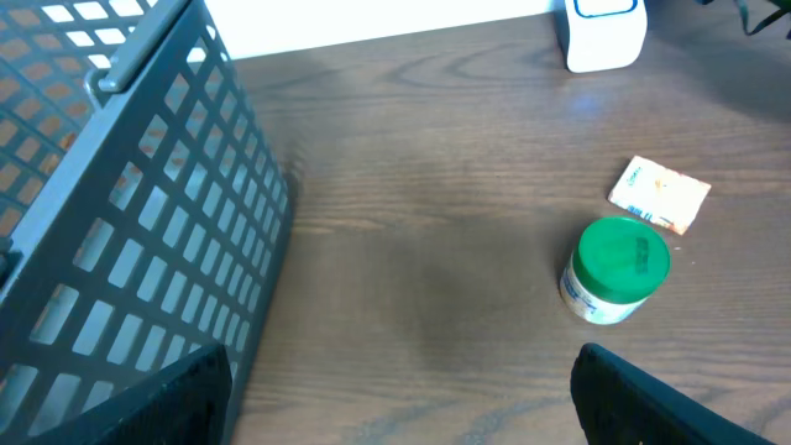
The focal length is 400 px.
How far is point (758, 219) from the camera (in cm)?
38.7
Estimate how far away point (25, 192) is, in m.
0.39
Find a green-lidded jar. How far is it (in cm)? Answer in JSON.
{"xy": [616, 271], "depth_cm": 30.3}
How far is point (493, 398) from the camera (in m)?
0.35
